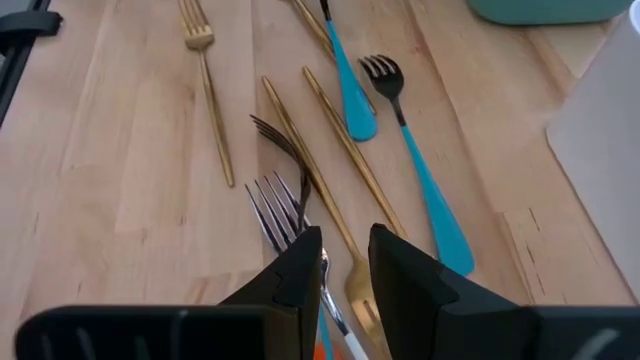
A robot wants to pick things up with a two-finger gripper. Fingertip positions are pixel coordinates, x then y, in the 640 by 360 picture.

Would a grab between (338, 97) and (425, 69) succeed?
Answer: Yes

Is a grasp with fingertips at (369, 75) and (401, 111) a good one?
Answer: No

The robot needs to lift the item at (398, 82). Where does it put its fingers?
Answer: [[354, 93], [414, 83]]

